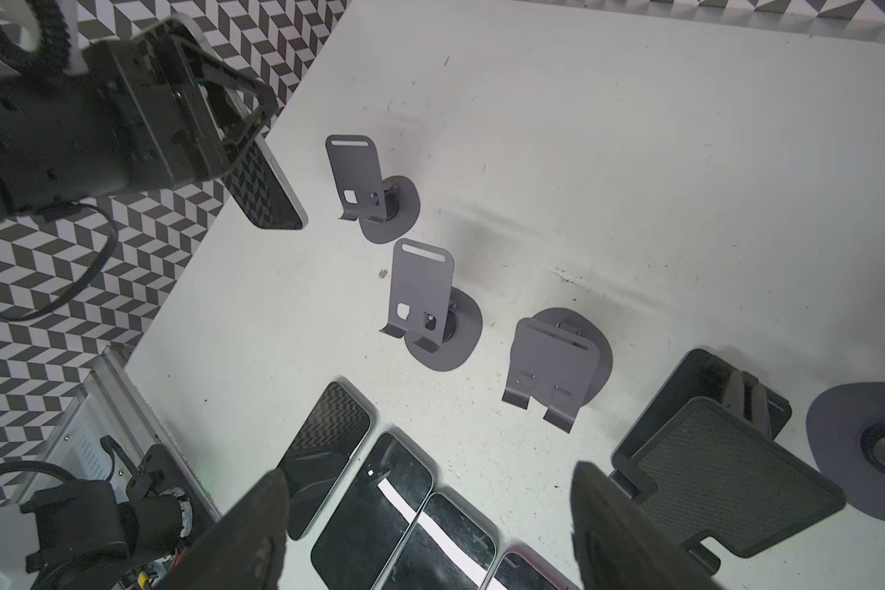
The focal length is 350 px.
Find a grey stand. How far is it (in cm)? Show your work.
Position in the image: (382, 203)
Opposite edges: (326, 148), (407, 231)
Size in pixels = √((407 - 326)² + (231 - 148)²) = 116 px
Actual size ≈ 12.6 cm
Depth = focal length · actual size / size in pixels = 350 · 12.6 / 116 = 38.0 cm
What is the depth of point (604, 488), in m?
0.079
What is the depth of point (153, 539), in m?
0.374
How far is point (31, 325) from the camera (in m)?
0.488
